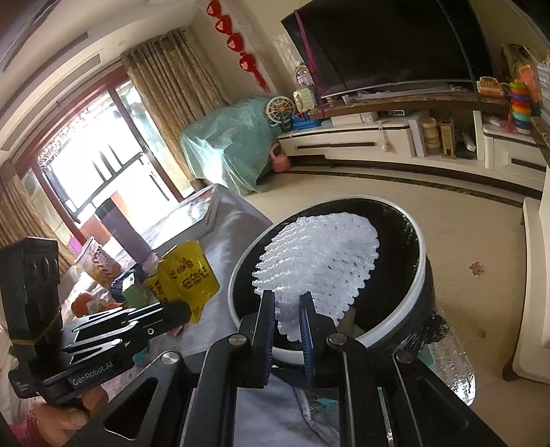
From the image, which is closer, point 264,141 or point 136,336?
point 136,336

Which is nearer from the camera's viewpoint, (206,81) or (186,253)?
(186,253)

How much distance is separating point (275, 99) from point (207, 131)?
0.711 m

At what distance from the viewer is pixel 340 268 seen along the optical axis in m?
0.116

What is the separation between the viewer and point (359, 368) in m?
0.057

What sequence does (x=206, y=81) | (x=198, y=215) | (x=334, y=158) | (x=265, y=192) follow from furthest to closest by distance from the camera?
(x=206, y=81) > (x=265, y=192) > (x=334, y=158) > (x=198, y=215)

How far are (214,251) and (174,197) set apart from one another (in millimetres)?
2354

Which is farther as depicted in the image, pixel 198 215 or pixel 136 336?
pixel 198 215

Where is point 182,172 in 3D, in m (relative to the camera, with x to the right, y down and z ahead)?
(-1.050, -0.595, 2.319)

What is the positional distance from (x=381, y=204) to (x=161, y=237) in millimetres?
451

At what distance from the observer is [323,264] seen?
0.366 feet

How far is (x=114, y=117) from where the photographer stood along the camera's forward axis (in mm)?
2147

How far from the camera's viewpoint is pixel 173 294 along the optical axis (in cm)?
15.4

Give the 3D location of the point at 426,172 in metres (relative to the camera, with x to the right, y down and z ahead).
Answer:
(0.789, -0.283, 0.948)

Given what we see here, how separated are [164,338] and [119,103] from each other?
263.3 cm

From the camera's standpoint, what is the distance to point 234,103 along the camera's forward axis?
230.1 cm

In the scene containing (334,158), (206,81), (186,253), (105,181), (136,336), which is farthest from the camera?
(105,181)

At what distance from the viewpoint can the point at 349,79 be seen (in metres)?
1.092

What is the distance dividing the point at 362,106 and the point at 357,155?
32.0cm

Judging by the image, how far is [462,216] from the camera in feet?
2.153

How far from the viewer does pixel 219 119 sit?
189.6 cm

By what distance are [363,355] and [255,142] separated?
1777 millimetres

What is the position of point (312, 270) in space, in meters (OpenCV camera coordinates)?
(0.019, 0.024, 0.110)
